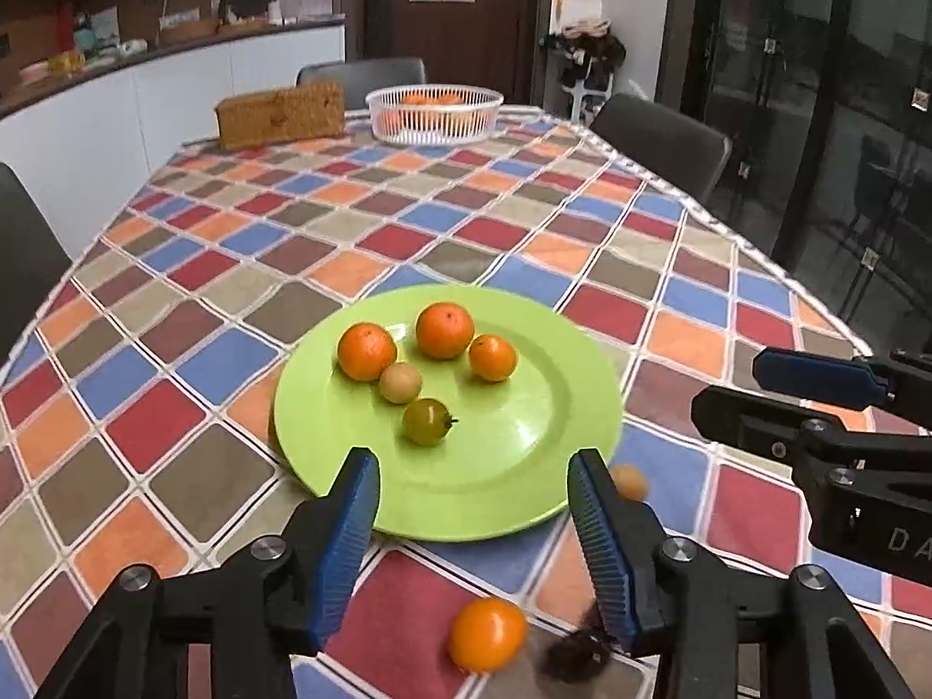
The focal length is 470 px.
Physically, between the green plate seen at x=493, y=477 and the green fruit seen at x=425, y=422, the wider object is the green plate.
Toward the green fruit seen at x=425, y=422, the white basket seen at x=459, y=124 must move in the image in this vertical direction: down.
The vertical direction in the picture that takes the orange fruit seen at x=489, y=630 to the white basket seen at x=459, y=124 is up.
Distance to the camera of the white basket seen at x=459, y=124, compared with the green fruit seen at x=425, y=422: farther.
